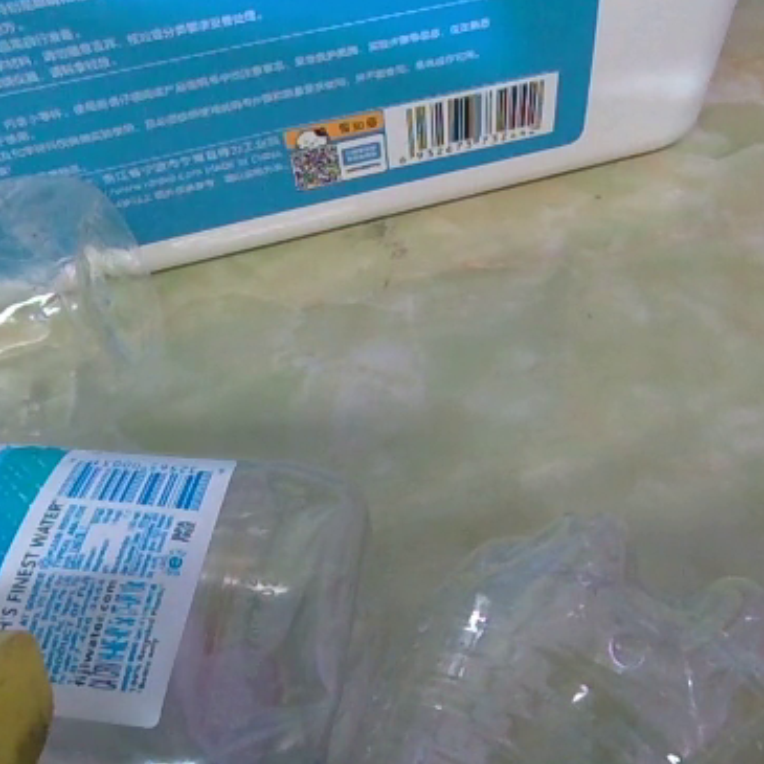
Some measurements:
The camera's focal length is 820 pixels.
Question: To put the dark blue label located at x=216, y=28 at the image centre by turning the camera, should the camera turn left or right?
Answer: left

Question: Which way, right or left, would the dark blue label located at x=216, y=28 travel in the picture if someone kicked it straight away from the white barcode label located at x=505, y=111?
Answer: left

